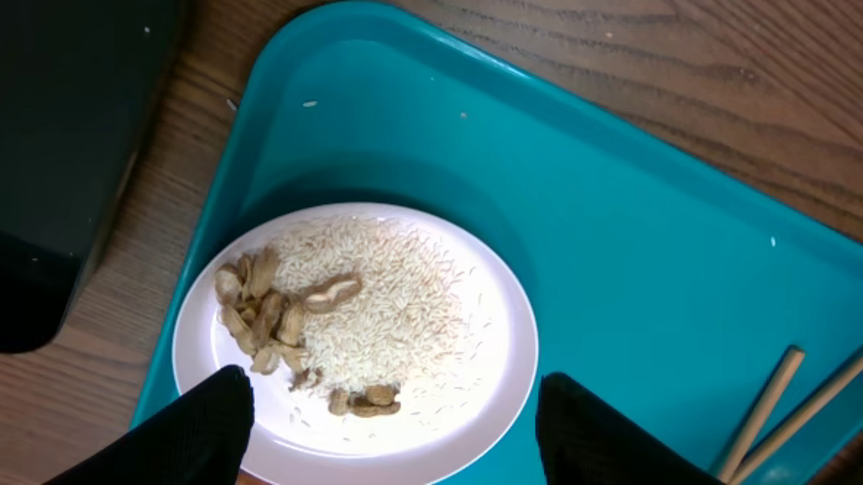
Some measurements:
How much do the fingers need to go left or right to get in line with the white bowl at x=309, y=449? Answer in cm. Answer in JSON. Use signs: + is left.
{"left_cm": 5.1}

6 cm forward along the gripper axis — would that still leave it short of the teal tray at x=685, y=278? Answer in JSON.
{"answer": true}

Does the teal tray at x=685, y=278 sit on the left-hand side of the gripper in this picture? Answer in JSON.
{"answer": false}

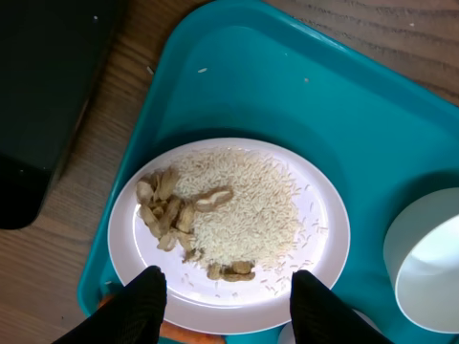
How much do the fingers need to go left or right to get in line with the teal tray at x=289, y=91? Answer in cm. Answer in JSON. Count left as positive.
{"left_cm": -4.1}

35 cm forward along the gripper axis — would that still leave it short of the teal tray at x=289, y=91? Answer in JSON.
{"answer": false}

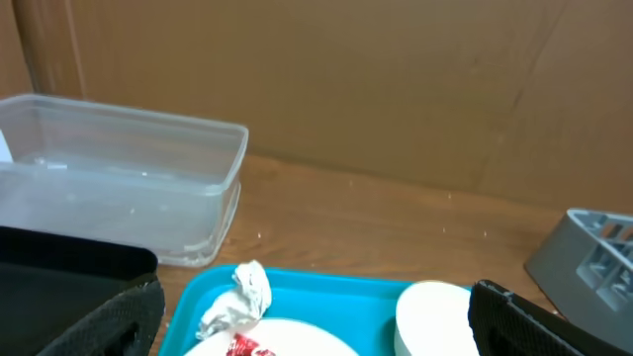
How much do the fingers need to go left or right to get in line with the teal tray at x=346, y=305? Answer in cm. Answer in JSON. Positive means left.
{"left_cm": -3.2}

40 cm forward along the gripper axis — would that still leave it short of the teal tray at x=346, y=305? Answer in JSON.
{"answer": false}

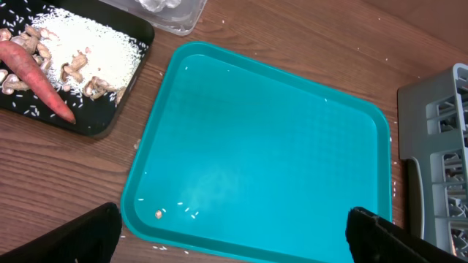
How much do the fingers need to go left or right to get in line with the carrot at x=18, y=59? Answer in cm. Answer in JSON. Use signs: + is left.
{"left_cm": 26.7}

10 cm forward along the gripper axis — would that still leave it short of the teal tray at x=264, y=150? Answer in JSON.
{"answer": true}

